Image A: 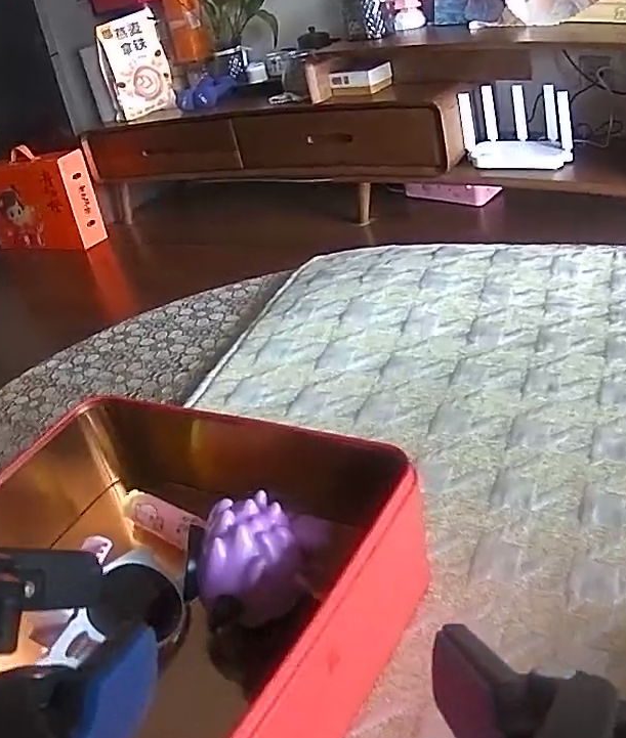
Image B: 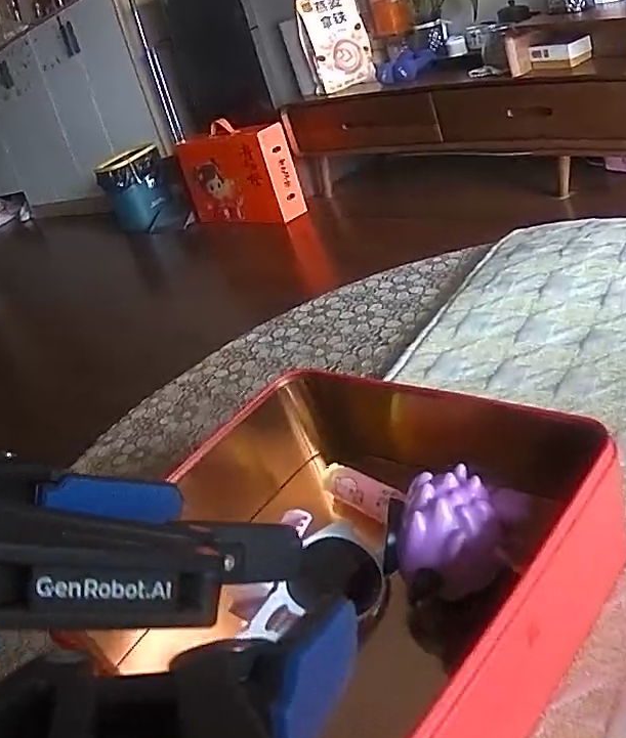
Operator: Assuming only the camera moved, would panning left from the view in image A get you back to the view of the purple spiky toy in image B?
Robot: Yes
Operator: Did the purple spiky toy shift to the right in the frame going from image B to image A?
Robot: No
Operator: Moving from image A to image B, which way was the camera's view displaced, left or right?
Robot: Left
